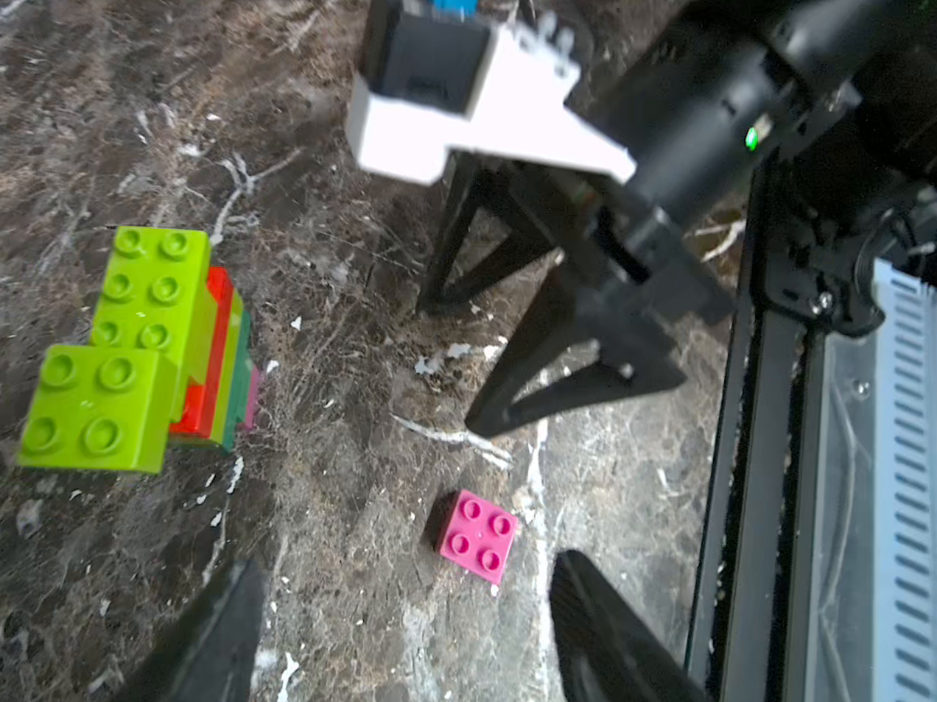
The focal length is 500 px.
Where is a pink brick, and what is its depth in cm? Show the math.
Location: (481, 527)
Opposite edges: (448, 521), (508, 551)
Apparent span = √((508 − 448)² + (551 − 521)²) = 67 px
Real span ≈ 3.3 cm
Distance = focal length × real span / apparent span = 500 × 3.3 / 67 = 24.6 cm
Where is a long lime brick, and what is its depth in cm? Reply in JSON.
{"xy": [98, 417], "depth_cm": 13.5}
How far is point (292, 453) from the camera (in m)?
0.27
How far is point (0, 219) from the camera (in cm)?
31.6
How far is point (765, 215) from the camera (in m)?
0.35
